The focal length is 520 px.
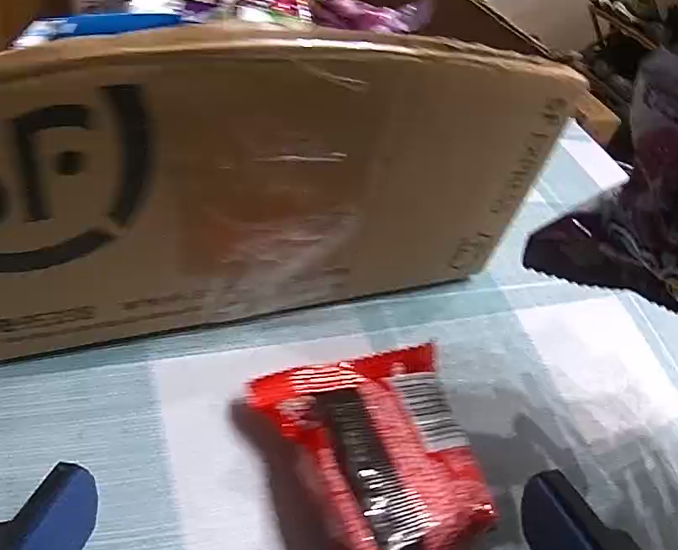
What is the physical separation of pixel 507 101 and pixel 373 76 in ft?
0.171

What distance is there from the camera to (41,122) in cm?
9.9

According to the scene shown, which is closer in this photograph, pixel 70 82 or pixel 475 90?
pixel 70 82

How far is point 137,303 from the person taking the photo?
159 millimetres

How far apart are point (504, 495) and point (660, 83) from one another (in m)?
0.142

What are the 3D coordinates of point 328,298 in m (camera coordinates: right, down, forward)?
(-0.004, 0.009, 0.203)

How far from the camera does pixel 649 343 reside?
24.5 centimetres

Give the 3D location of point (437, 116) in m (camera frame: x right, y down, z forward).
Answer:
(0.029, -0.048, 0.148)

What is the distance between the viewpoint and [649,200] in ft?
0.408

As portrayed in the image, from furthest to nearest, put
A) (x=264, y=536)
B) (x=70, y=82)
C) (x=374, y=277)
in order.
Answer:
(x=374, y=277) > (x=264, y=536) > (x=70, y=82)

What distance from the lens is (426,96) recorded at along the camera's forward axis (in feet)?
0.462

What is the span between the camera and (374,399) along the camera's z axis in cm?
14.4

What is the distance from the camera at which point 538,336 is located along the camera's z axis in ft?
0.742

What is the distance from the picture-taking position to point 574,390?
0.683ft

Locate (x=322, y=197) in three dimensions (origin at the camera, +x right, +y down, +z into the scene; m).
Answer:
(-0.005, -0.023, 0.156)

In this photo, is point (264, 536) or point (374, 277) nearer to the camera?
point (264, 536)

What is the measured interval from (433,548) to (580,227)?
0.103m

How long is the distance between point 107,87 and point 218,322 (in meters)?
0.103

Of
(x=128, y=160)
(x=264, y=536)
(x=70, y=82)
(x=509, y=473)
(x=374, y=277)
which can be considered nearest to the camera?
(x=70, y=82)

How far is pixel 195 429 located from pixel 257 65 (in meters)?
0.113

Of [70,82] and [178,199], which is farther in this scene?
[178,199]

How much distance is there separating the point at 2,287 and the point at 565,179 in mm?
345

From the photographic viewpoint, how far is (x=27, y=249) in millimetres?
122
